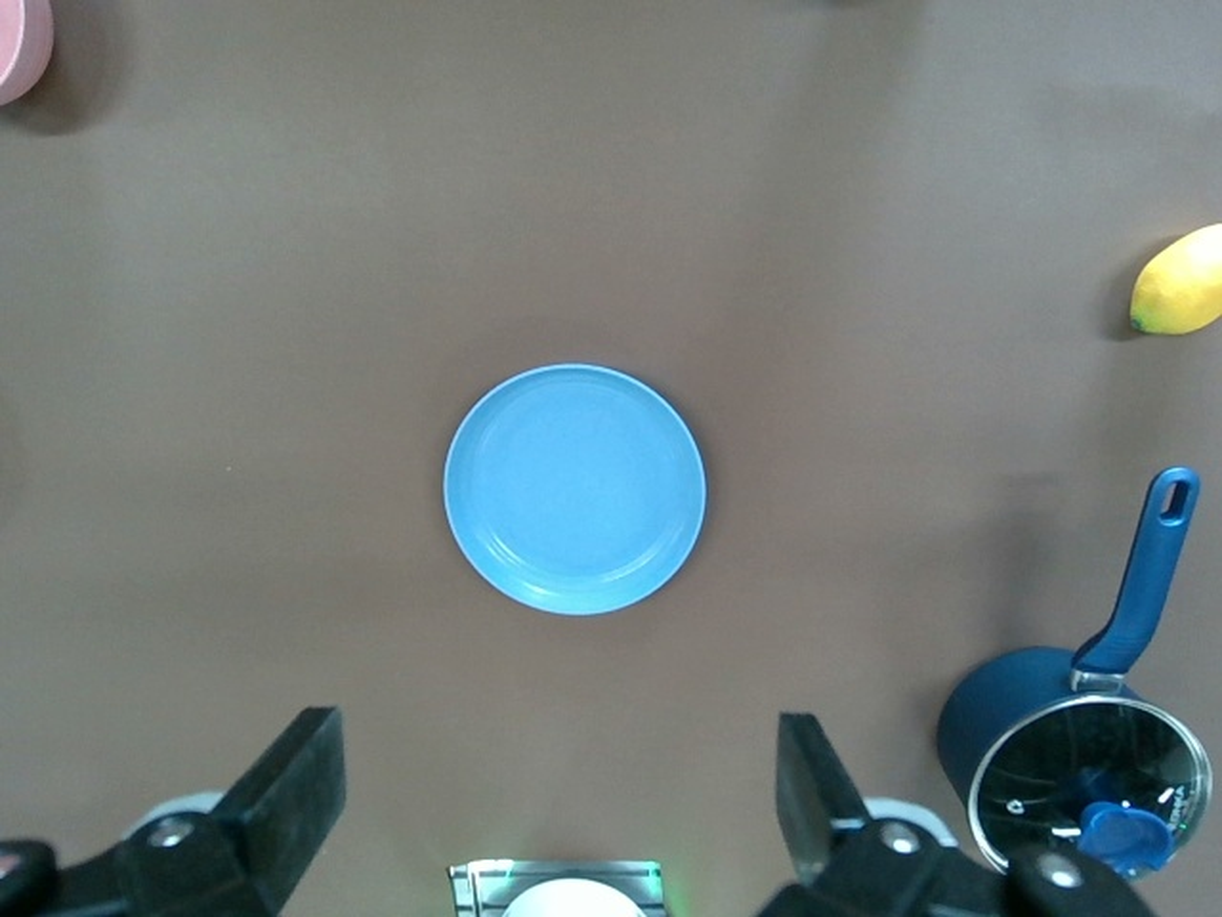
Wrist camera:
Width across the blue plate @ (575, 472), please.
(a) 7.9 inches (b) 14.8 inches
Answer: a
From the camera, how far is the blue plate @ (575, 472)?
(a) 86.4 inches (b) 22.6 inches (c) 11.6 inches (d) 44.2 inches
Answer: b
